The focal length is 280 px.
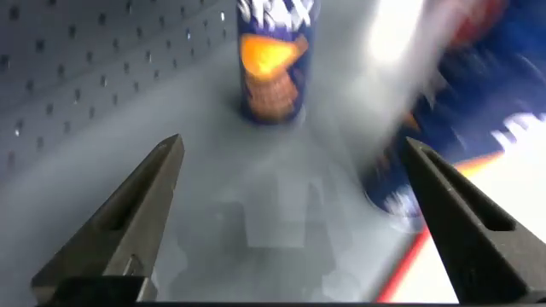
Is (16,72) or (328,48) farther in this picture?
(328,48)

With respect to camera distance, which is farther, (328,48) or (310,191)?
(328,48)

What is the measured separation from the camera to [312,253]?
0.202 m

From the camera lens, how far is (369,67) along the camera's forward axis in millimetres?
322

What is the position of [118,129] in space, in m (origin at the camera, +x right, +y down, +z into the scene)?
(-0.156, -0.027, 0.282)

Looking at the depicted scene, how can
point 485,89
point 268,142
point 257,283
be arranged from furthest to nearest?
point 268,142
point 257,283
point 485,89

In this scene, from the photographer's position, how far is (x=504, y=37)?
121mm

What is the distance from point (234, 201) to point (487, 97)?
179mm

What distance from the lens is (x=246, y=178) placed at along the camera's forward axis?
0.795 ft

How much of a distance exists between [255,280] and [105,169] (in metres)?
0.171

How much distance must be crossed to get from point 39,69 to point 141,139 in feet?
0.312

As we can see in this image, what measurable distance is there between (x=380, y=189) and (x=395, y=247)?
0.143 ft

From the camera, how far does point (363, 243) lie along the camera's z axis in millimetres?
205

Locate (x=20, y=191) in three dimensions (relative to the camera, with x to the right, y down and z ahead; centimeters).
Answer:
(-22.0, 3.1, 24.3)

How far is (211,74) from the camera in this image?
0.325 metres

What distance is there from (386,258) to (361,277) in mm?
24

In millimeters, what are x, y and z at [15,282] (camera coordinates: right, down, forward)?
(-183, 91, 198)

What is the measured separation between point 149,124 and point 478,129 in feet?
0.894

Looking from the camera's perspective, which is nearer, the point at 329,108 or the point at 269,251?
the point at 269,251

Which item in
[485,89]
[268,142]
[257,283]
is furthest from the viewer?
[268,142]

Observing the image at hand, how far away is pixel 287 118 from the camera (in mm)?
274

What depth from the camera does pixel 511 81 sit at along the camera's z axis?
0.414ft

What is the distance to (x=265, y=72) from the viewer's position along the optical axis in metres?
0.228
